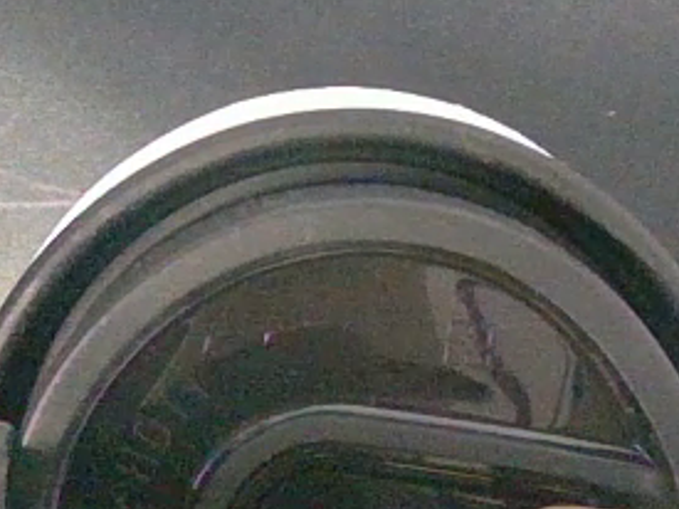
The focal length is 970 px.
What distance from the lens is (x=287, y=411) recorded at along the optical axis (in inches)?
3.82

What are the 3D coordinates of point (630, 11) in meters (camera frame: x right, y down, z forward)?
(0.072, -0.060, 0.235)

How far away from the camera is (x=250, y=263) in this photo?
9.3 cm

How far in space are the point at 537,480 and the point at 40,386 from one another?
1.95 inches

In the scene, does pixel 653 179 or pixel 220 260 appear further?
pixel 653 179

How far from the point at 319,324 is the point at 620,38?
0.167 meters

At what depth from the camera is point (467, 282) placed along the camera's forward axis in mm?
96

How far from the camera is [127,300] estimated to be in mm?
93

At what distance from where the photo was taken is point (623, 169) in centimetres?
23.3

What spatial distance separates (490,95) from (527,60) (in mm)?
13

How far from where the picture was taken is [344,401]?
9.7 cm

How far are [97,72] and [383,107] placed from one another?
0.460 ft

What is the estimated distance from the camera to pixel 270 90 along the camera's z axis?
0.759ft

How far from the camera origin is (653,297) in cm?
10.4

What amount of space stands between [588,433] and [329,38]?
0.506 feet

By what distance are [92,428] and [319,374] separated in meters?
0.022

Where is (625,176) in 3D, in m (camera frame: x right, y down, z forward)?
(0.069, -0.019, 0.233)

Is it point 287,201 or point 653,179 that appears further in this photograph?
point 653,179

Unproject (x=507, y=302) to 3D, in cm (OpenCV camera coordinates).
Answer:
(1.7, 0.5, 9.6)

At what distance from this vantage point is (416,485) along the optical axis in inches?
3.87

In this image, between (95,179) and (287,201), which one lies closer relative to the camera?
(287,201)
